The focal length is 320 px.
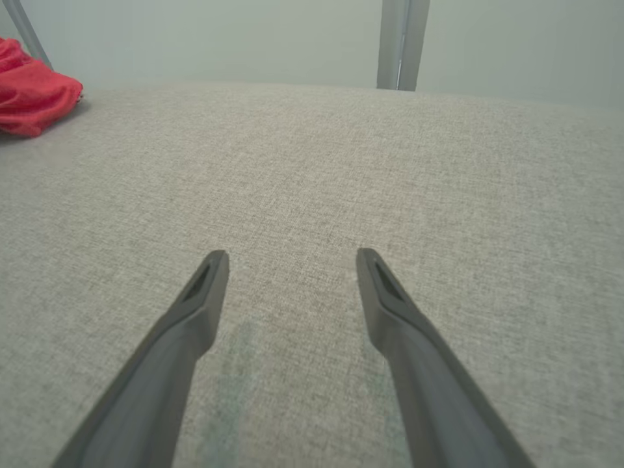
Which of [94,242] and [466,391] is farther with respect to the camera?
[94,242]

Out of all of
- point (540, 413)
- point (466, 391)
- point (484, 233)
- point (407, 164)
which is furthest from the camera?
point (407, 164)

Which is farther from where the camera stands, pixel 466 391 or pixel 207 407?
pixel 207 407

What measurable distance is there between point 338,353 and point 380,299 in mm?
32

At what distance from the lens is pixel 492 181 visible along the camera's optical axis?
0.555 feet

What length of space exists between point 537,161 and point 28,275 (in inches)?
10.77

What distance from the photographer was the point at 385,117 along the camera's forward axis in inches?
9.04

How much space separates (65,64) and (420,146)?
1039 millimetres

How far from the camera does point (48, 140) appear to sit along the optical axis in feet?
0.869

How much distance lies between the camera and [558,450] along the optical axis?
86 millimetres

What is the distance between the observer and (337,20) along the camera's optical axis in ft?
1.712

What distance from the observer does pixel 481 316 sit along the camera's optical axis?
113 millimetres

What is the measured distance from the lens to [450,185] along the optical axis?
0.555ft

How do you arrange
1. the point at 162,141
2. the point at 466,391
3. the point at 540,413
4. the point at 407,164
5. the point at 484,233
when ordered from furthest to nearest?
the point at 162,141, the point at 407,164, the point at 484,233, the point at 540,413, the point at 466,391

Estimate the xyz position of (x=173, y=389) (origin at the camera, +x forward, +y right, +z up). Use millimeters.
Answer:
(65, -30, -33)

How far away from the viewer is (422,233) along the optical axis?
14.4cm

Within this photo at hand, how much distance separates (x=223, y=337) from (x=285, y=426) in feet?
0.126

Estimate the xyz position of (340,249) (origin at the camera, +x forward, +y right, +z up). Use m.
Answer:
(0.140, 0.012, -0.007)

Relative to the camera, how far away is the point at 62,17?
0.687m

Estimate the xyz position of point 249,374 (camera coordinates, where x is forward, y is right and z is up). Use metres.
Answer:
(0.106, -0.021, -0.048)

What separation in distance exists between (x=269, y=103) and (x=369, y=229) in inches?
6.84

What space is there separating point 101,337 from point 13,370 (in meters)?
0.037
